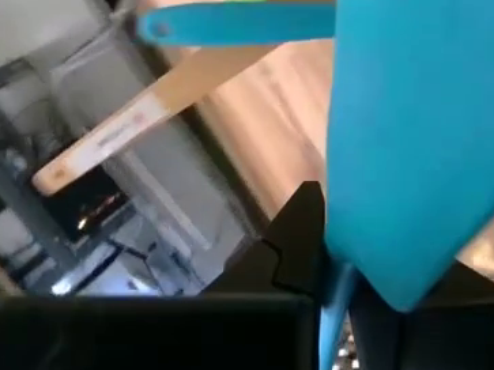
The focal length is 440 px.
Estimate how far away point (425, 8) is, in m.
0.05
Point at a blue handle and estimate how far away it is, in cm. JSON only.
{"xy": [202, 23], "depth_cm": 19.0}
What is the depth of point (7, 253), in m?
2.30
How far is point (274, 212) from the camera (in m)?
0.39
